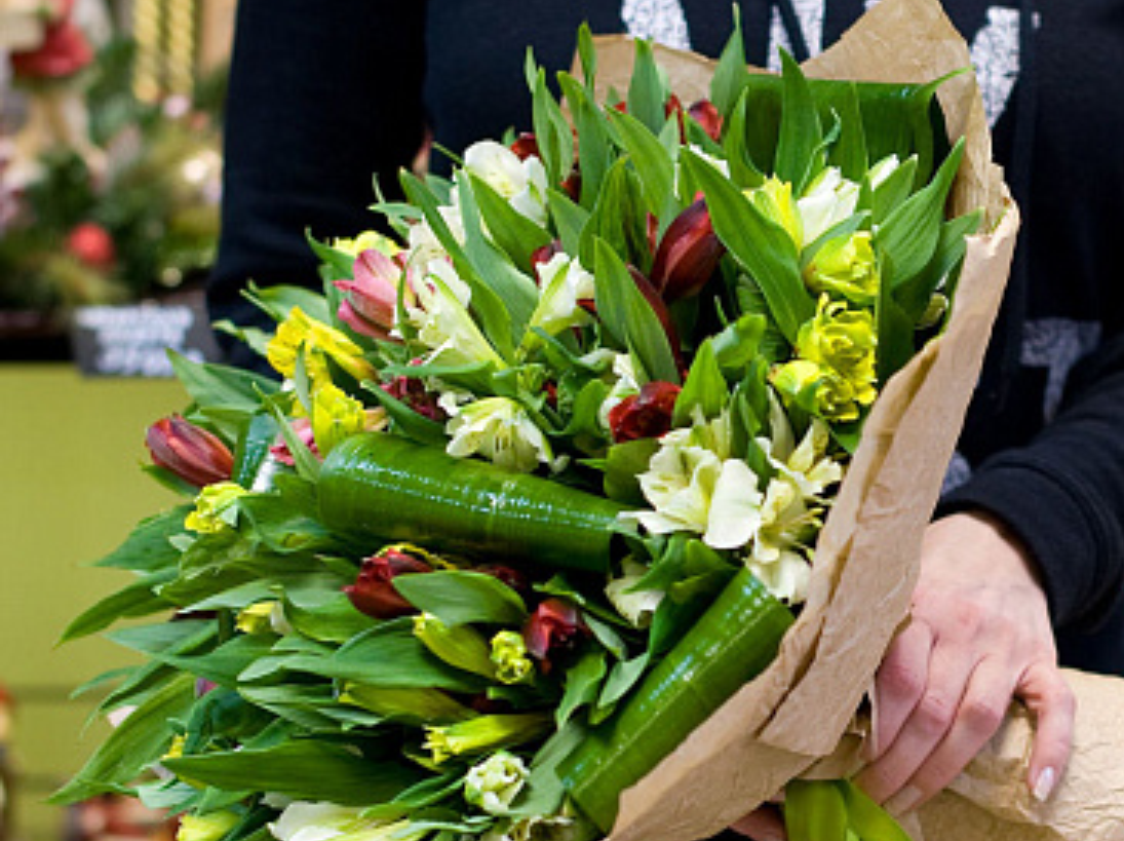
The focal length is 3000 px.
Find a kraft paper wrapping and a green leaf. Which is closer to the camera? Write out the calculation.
Kraft paper wrapping: at (974, 839), depth: about 140.3 cm
Green leaf: at (300, 771), depth: about 124.5 cm
Comparison: 124.5 < 140.3
Closer to the camera: green leaf
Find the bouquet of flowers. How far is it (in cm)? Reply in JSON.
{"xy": [648, 571], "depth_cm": 122.1}
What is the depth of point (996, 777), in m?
1.364
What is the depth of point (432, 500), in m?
1.243
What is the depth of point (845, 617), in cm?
120.4
